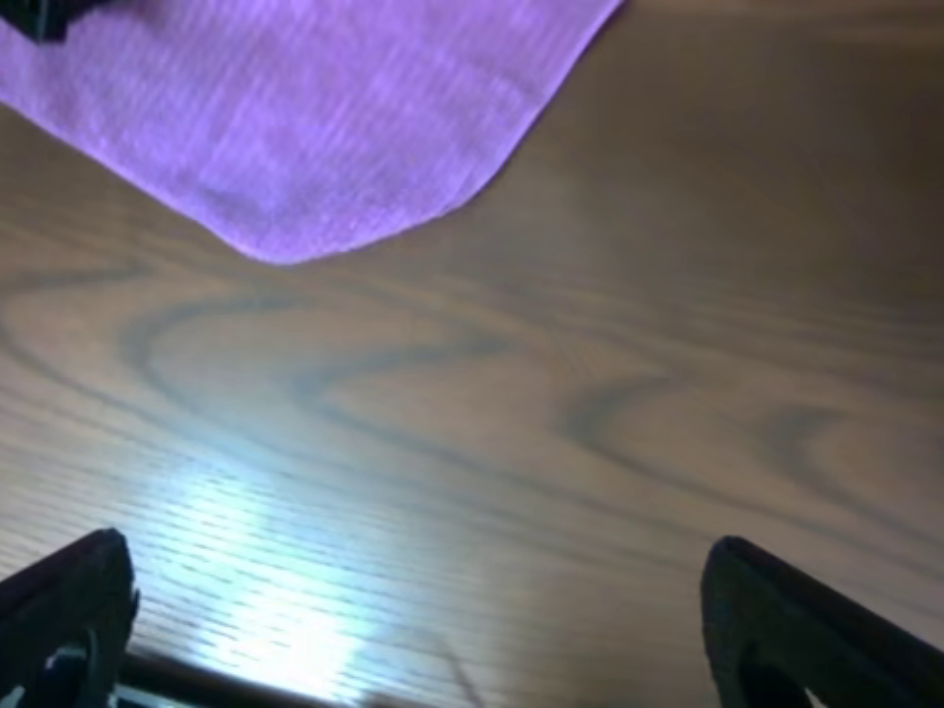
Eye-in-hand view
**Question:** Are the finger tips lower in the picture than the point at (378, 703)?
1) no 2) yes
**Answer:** 1

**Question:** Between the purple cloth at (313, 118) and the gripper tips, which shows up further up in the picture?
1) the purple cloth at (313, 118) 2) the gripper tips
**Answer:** 1

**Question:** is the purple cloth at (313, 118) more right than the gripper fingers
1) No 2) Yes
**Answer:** 1

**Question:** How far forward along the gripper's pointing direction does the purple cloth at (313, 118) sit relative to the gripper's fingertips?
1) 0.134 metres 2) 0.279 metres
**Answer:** 2

